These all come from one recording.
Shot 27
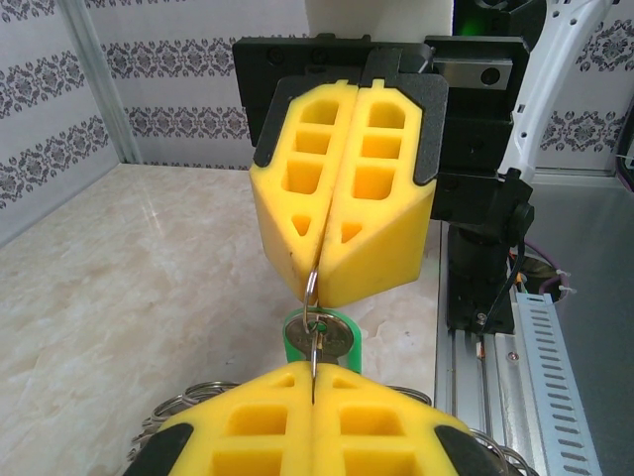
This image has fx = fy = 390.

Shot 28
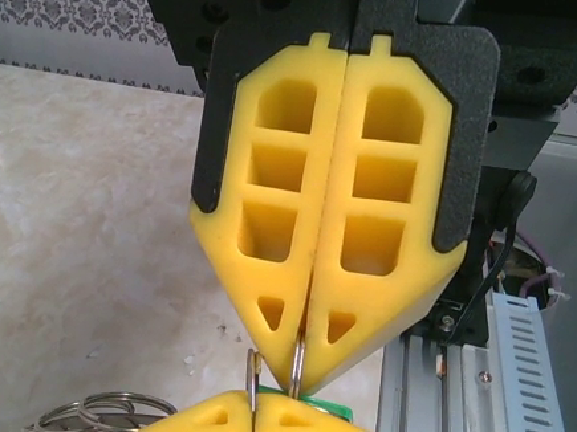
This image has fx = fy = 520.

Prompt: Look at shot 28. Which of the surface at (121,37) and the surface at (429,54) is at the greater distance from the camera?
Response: The surface at (121,37).

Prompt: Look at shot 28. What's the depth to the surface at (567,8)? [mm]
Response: 119 millimetres.

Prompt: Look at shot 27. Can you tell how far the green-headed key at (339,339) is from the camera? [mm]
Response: 106 millimetres.

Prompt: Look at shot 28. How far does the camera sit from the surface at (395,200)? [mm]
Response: 100 millimetres.

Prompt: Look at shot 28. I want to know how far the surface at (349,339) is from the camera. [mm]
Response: 93 millimetres.

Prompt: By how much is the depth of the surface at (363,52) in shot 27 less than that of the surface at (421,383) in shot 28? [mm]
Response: 268 millimetres.

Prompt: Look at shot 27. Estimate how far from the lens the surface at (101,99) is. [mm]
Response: 857 millimetres.

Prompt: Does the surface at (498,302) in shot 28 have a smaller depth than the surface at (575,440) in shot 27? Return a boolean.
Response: False

